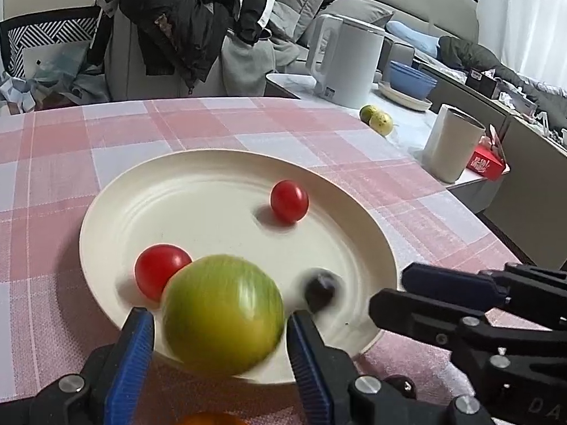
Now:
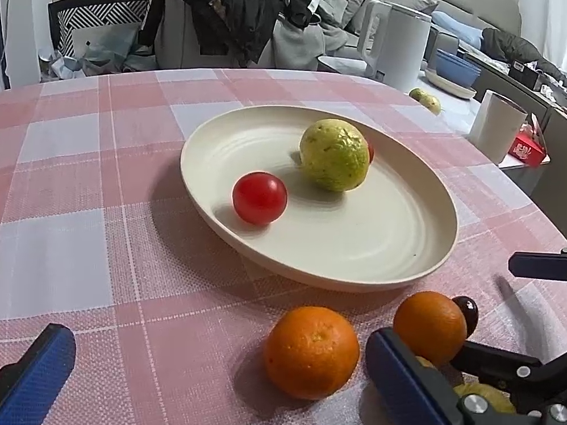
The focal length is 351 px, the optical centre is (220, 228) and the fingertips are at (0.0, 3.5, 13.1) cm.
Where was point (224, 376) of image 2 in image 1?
out of view
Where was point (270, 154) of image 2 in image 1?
[188, 208]
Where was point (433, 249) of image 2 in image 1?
[368, 313]
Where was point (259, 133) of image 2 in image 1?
[177, 184]
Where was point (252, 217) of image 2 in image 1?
[155, 296]
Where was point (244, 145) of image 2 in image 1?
[159, 199]
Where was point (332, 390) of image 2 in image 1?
out of view
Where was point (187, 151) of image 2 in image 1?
[91, 216]
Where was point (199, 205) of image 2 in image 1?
[91, 290]
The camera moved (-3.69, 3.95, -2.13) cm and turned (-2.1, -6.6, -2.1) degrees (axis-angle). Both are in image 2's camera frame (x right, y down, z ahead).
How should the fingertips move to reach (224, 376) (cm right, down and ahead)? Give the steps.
Same point in image 1: out of view, so can't triangulate
Depth ~ 16.6 cm
Right of the camera ~ 0.2 cm
Down from the camera ~ 7.5 cm
Offset = (right, down, depth) - fingertips = (0.2, 7.5, 16.6) - (0.0, 3.5, 13.1) = (0.2, 4.0, 3.5) cm
Would the fingertips close on that exact spot? no
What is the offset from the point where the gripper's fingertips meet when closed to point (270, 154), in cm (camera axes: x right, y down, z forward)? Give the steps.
Same point in image 1: (188, 208)
Lens distortion: small
Corrected for the turn = (188, 208) rotated by (2.1, 6.6, 2.1) degrees = (229, 195)
Parallax in x = 229 - 270 = -41 px
Pixels from centre = 229 - 220 = 9 px
Depth = (focal length * move right - pixels from centre * move ahead) / parallax = (351 * (-3.69) - 9 * (-2.13)) / (-41) = (-1295.19 - (-19.17)) / (-41) = -1276.02 / (-41) = 31.1 cm
Right of the camera = (x - centre x) * depth / focal length = (270 - 220) * 31.1 / 351 = 4.4 cm
Down from the camera = (y - centre y) * depth / focal length = (154 - 228) * 31.1 / 351 = -6.6 cm
Offset = (right, down, depth) - fingertips = (4.4, -6.6, 31.1) - (0.0, 3.5, 13.1) = (4.4, -10.1, 18.0) cm
Would the fingertips close on that exact spot? no
